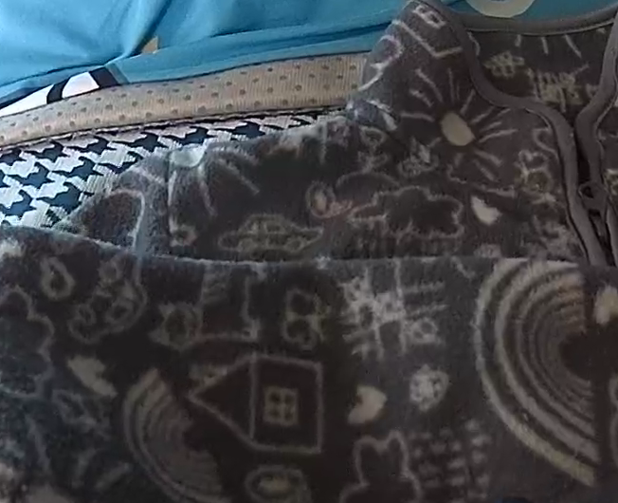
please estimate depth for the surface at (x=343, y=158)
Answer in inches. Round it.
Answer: Approx. 10 in.
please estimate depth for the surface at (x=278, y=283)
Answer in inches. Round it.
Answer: Approx. 8 in.
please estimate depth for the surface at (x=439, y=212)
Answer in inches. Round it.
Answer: Approx. 9 in.
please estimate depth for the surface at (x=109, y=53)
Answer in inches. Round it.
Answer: Approx. 14 in.
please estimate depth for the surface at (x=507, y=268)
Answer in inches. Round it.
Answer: Approx. 8 in.
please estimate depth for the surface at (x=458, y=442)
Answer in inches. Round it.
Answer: Approx. 7 in.
